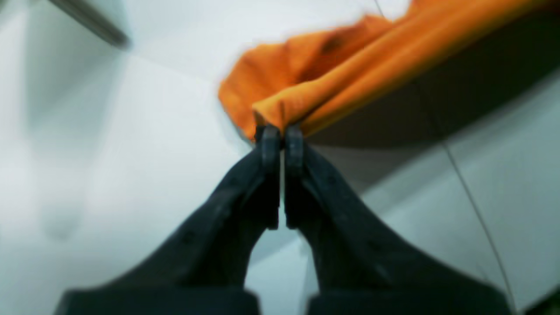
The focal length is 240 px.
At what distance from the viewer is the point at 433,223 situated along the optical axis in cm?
25.3

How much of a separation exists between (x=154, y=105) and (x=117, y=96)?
63 millimetres

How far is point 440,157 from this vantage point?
0.855 feet

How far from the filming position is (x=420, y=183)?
26.0cm

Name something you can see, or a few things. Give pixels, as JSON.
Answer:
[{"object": "cloth", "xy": [306, 100]}]

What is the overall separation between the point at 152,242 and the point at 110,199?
82mm

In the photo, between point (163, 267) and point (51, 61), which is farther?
point (51, 61)

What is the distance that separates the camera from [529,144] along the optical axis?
24.9cm

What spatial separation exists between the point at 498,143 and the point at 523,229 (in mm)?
92

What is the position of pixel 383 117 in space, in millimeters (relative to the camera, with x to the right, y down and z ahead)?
(114, -49, 272)

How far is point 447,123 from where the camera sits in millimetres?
262

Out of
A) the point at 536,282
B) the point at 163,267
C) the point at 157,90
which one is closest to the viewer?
the point at 163,267

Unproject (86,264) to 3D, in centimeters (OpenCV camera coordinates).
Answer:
(-25.0, 13.1, 29.5)

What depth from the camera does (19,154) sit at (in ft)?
1.106

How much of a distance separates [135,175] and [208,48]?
19.7cm

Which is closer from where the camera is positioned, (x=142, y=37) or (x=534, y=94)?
(x=534, y=94)

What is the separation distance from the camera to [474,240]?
24.5 centimetres

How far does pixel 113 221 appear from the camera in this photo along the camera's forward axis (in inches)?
11.89
